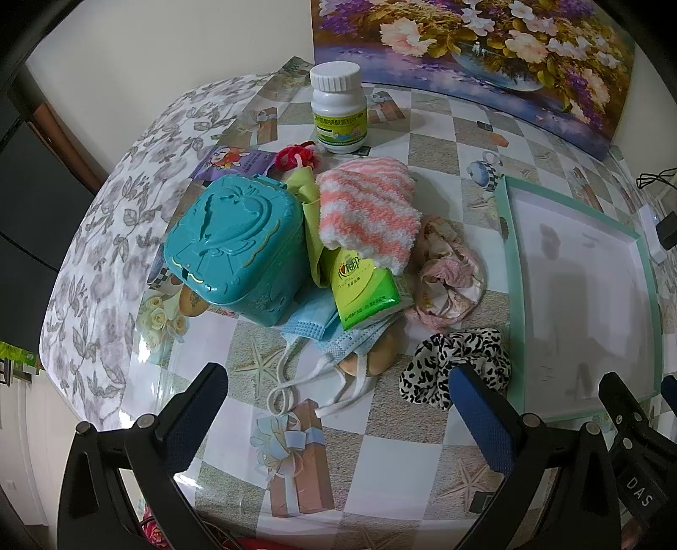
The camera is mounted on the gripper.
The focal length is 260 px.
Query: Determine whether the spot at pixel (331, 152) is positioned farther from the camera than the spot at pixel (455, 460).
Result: Yes.
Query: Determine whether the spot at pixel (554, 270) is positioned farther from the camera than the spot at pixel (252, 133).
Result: No.
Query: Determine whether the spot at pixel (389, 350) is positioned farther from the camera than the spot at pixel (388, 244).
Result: Yes.
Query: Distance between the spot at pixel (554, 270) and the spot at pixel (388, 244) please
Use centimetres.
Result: 20.6 cm.
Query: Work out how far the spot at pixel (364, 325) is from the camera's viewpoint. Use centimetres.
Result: 17.2 cm.
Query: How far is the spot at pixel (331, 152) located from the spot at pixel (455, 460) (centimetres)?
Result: 33.1 cm.
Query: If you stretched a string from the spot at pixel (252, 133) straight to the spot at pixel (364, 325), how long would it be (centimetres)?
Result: 30.4 cm.
